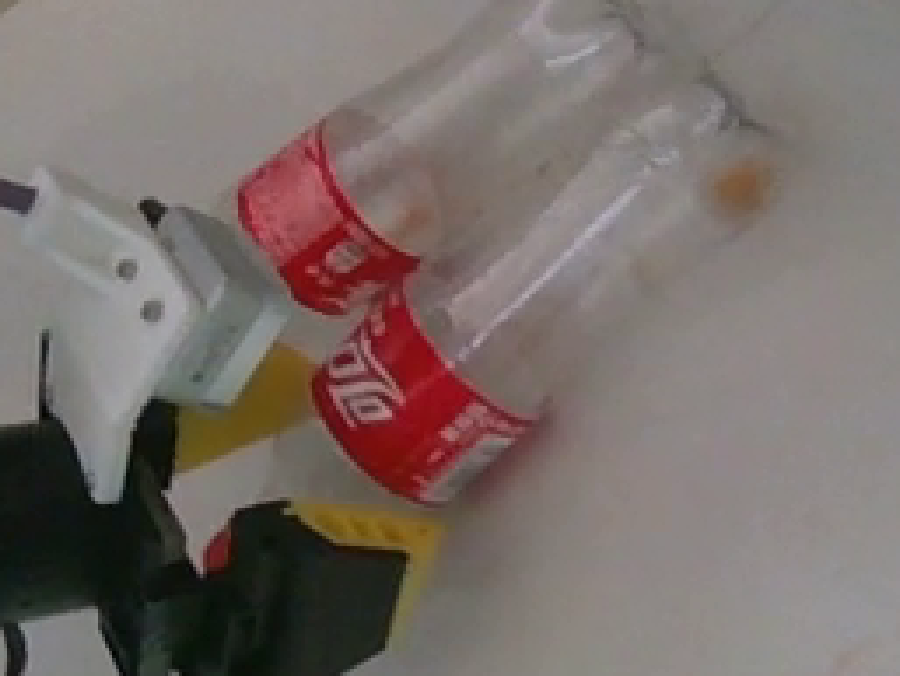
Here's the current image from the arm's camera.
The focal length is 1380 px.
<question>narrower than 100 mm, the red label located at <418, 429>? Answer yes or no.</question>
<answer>yes</answer>
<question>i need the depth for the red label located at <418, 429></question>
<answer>The red label located at <418, 429> appears at a camera distance of 434 mm.</answer>
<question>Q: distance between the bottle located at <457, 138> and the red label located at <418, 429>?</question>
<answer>The real-world distance between the bottle located at <457, 138> and the red label located at <418, 429> is approximately 103 mm.</answer>
